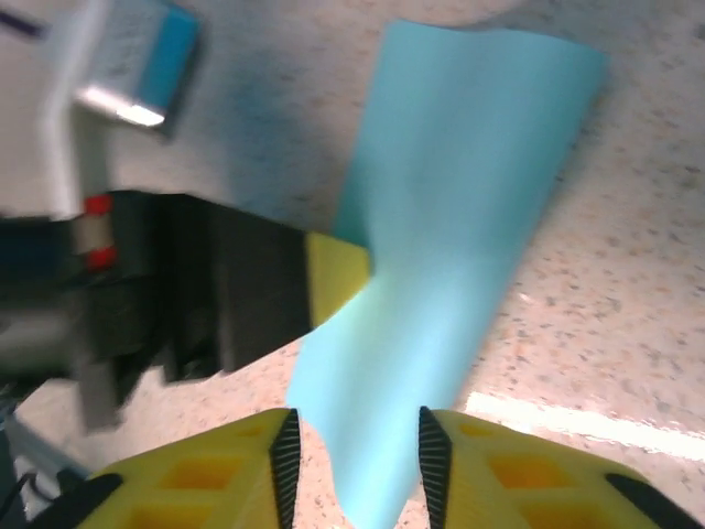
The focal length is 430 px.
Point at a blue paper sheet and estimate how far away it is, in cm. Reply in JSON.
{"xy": [474, 115], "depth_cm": 14.9}
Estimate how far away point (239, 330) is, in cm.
14.8
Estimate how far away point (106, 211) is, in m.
0.113
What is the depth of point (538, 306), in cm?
14.8
